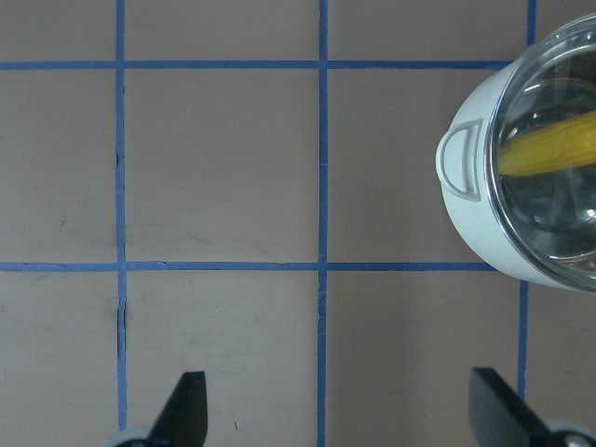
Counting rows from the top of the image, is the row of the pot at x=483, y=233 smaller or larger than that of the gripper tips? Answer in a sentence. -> The row number is smaller for the pot at x=483, y=233.
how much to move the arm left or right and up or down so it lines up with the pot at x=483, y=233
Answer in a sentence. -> Translate 160 mm right and 24 mm up.
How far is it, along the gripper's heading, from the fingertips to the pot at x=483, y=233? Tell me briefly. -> 248 mm ahead.
